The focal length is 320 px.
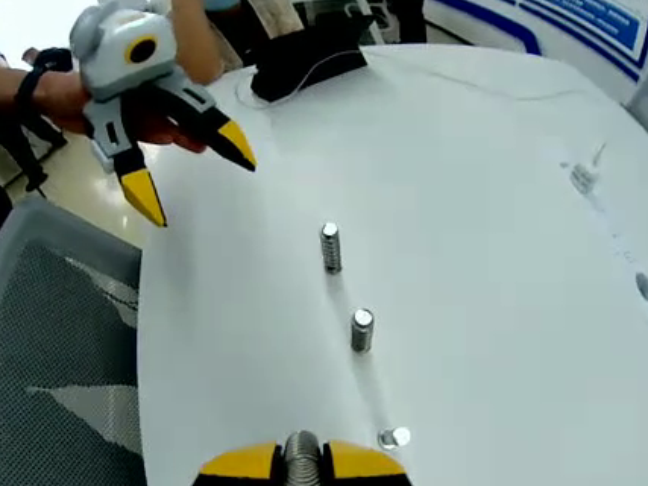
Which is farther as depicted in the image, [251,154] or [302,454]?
[251,154]

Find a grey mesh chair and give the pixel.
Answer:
(40,374)

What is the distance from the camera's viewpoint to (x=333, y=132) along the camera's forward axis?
0.43 metres

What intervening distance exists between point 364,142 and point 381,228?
0.15m

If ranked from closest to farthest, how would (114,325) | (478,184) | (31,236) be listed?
(31,236) → (114,325) → (478,184)

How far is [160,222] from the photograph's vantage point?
0.20 metres

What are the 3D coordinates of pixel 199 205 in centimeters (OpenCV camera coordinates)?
(-14.9, -4.9, 36.7)

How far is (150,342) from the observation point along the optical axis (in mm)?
265

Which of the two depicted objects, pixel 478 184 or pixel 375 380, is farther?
pixel 478 184

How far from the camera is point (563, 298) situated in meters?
0.26

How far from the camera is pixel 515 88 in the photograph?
52.3cm

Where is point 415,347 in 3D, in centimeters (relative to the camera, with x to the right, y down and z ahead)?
(7.6, 8.4, 24.6)

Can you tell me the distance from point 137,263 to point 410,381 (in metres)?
0.32

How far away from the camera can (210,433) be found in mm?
212

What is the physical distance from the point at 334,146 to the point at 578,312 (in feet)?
1.15

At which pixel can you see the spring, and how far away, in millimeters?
(301, 462), 90 millimeters

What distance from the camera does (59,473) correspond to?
5.82 inches

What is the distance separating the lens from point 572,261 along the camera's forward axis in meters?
0.28

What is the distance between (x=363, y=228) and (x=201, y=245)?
0.17m
